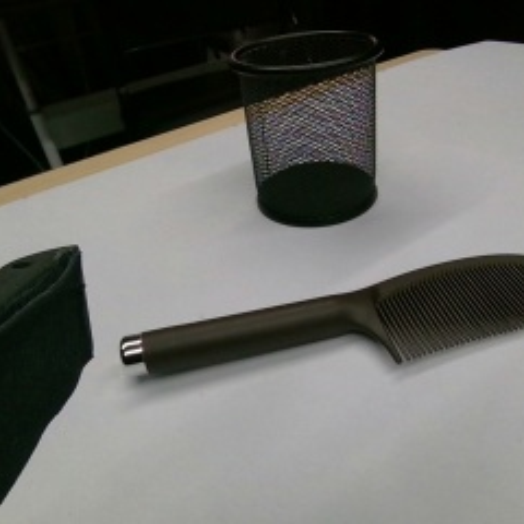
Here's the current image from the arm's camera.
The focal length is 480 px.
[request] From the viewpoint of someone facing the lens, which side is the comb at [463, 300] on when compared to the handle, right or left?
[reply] left
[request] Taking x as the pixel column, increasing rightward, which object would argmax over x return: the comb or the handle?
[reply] the comb
